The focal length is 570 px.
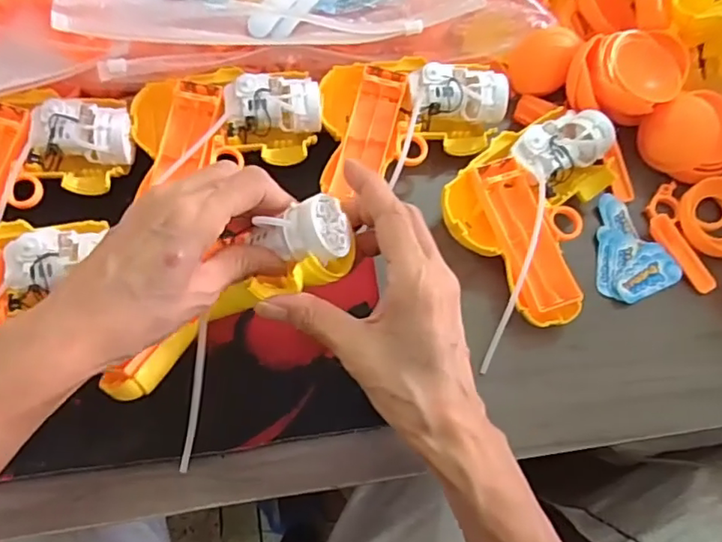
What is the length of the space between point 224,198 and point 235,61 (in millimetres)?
201

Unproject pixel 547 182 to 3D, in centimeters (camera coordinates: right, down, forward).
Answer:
(13.0, -6.2, 41.9)

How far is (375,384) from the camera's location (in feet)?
0.919

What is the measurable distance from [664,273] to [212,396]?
0.327 meters

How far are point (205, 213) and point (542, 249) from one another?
0.771ft

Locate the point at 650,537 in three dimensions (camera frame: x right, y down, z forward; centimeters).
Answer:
(20.9, 19.4, 42.7)

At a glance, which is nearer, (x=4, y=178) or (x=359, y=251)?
(x=359, y=251)

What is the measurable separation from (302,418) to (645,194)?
30.8 cm

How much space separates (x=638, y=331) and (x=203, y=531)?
0.812 m

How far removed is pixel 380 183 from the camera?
0.298 metres

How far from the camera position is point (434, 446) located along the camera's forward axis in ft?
0.908

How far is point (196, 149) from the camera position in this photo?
0.401m

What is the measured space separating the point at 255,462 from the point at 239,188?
0.173 meters

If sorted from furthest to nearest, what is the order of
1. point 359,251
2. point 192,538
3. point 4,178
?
point 192,538 > point 4,178 > point 359,251

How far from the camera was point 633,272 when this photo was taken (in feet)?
1.393

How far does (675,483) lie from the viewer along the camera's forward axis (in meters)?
0.464

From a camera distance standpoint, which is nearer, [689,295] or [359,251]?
[359,251]

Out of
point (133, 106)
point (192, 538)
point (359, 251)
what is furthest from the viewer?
point (192, 538)

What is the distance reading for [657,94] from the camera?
1.461ft

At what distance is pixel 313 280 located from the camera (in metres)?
0.299

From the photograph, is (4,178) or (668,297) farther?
(668,297)

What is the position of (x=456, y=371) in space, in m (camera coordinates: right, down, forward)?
(0.046, 0.050, 0.284)

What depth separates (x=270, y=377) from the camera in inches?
14.49
